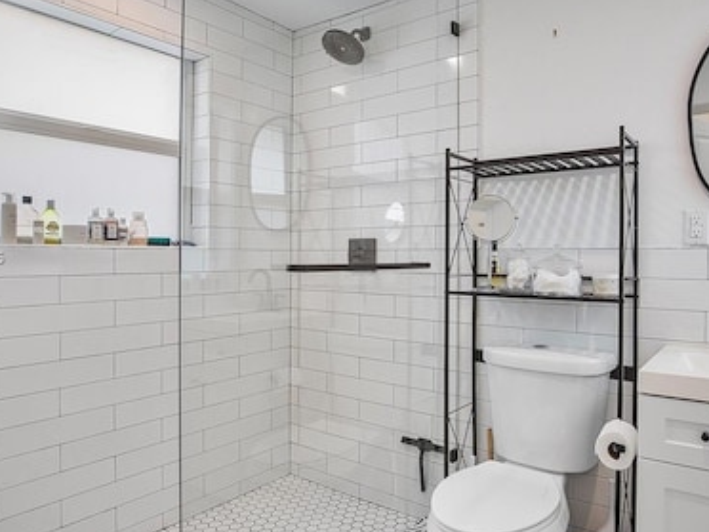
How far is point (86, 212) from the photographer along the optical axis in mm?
2381

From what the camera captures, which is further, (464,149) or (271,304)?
(464,149)

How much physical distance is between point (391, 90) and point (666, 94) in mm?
1022

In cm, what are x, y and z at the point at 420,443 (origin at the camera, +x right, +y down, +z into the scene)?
(28, 75, 237)

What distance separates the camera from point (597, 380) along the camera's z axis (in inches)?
75.5

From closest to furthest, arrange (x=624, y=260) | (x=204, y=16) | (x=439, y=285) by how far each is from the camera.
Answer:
1. (x=204, y=16)
2. (x=624, y=260)
3. (x=439, y=285)

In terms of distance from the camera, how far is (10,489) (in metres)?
2.04

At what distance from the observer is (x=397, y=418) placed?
2369 millimetres

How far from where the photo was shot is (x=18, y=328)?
6.75ft

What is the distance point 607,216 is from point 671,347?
0.53 m

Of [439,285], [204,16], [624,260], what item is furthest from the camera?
[439,285]

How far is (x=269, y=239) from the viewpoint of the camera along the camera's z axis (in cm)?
184

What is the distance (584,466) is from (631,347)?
0.46 m

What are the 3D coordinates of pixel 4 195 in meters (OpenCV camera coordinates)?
(-1.28, -0.26, 2.10)

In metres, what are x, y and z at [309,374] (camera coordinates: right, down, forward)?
(-0.16, 0.40, 2.10)

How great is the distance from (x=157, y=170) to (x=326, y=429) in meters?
1.39

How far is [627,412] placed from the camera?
80.8 inches

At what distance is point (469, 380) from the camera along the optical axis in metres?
2.41

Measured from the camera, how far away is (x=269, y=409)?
6.42 ft

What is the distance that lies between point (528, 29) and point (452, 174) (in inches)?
26.0

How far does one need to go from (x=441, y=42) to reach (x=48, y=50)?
62.6 inches

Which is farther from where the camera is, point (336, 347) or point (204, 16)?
point (336, 347)
